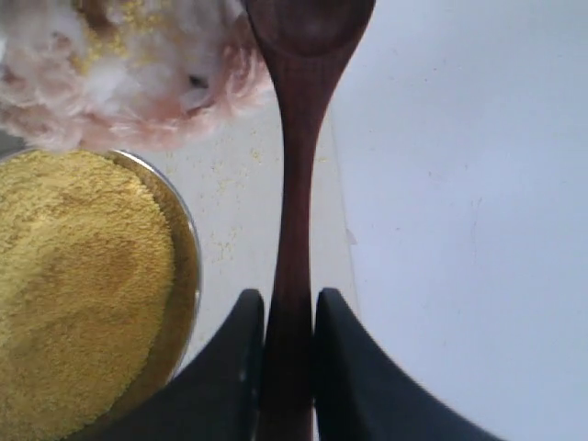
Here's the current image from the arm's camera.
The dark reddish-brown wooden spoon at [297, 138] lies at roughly 0.11 metres from the camera.
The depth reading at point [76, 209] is 0.22 metres.
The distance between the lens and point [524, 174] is 0.43 metres.
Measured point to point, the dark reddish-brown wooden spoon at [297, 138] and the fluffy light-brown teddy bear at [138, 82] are 0.07 metres apart.
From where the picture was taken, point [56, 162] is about 0.20 metres away.
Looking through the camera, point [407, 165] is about 0.49 metres away.
